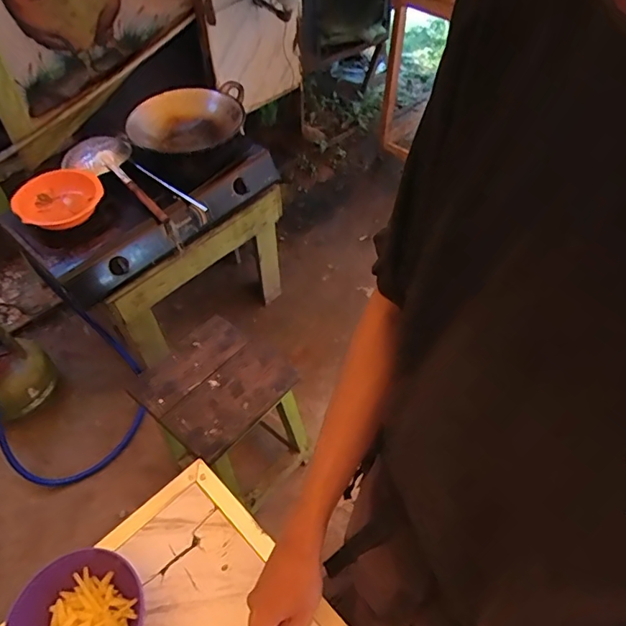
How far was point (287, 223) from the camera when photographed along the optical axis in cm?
218.5

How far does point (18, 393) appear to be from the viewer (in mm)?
1463

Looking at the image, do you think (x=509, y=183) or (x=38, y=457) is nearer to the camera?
(x=509, y=183)

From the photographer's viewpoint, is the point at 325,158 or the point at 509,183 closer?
the point at 509,183

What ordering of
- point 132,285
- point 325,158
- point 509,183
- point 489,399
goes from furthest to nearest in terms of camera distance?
point 325,158 > point 132,285 > point 489,399 > point 509,183

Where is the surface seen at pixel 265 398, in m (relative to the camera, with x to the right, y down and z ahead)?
(-0.107, 0.194, 1.092)

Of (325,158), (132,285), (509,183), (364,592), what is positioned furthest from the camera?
(325,158)

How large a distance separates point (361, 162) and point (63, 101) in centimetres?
138.3

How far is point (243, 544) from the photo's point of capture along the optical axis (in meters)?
0.661

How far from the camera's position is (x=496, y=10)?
26.1 cm

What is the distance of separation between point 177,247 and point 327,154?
135.1 centimetres

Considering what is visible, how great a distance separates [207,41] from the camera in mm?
1963

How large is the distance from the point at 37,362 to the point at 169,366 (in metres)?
0.504

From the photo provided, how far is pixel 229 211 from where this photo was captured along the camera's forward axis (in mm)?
1411

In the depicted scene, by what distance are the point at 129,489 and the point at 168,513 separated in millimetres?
845

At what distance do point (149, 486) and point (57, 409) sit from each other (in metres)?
0.428

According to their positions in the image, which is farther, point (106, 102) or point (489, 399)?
point (106, 102)

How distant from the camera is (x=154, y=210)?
128.8cm

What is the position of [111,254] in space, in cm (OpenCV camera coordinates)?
(-52.5, -15.3, 127.1)

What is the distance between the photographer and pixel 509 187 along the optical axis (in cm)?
26.8

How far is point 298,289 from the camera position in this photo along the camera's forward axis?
1924 mm

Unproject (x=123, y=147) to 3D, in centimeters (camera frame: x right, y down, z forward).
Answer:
(-52.0, -45.3, 134.0)

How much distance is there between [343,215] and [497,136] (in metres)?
2.020
